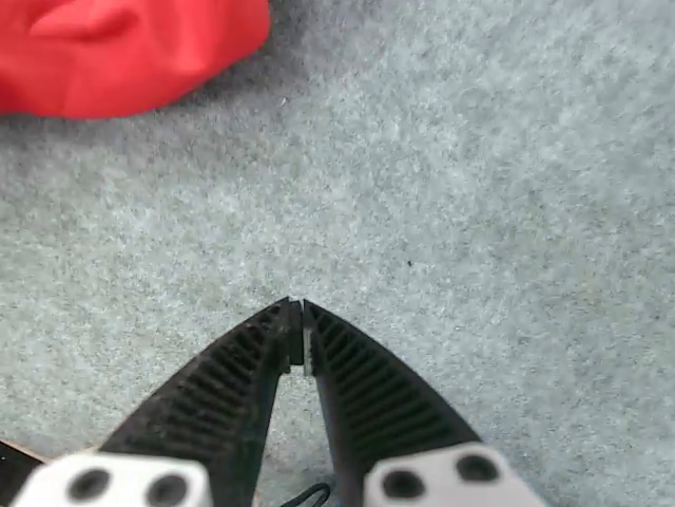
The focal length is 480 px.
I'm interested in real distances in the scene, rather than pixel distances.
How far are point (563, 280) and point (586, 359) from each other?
5.1 cm

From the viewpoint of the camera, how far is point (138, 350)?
0.265m

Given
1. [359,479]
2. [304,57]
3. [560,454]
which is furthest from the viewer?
[560,454]

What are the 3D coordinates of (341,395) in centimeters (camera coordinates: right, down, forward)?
(0.2, 3.1, 10.0)

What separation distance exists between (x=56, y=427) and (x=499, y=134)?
292 mm

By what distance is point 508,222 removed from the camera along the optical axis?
9.55 inches

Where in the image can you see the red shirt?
[117,54]

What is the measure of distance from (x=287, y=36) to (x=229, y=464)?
18.9cm

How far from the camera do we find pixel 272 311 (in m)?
0.131

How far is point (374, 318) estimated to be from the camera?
0.258 m

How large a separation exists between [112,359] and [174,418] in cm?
20.1

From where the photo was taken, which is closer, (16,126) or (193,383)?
(193,383)

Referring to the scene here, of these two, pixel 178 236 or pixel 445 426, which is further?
pixel 178 236

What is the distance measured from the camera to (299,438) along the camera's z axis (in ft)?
0.925

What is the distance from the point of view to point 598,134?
0.230 metres

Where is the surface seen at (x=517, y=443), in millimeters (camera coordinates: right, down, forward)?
(109, 116, 284)

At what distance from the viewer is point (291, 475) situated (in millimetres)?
290

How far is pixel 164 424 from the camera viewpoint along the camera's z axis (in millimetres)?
88
